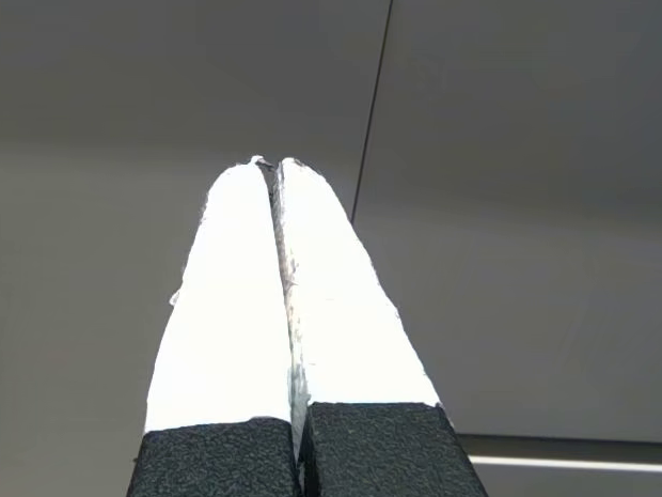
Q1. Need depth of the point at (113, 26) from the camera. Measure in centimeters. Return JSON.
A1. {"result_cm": 26.2}

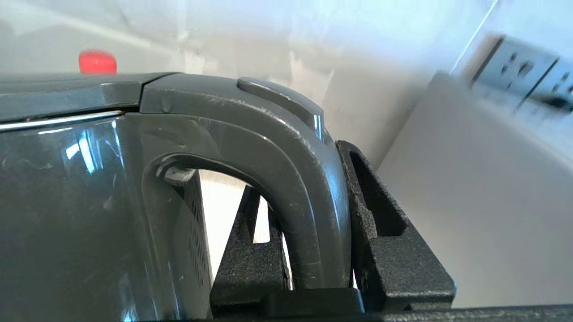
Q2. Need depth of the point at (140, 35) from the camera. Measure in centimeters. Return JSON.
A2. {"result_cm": 36.5}

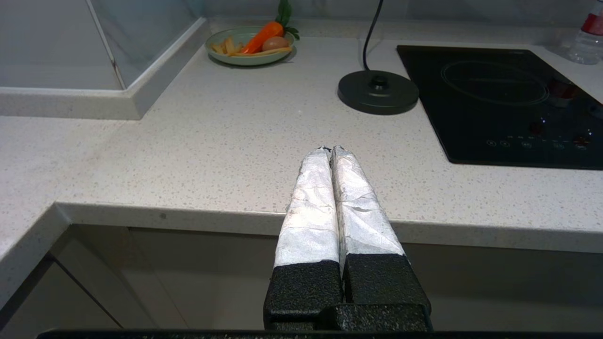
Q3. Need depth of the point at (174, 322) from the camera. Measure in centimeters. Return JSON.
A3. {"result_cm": 60.3}

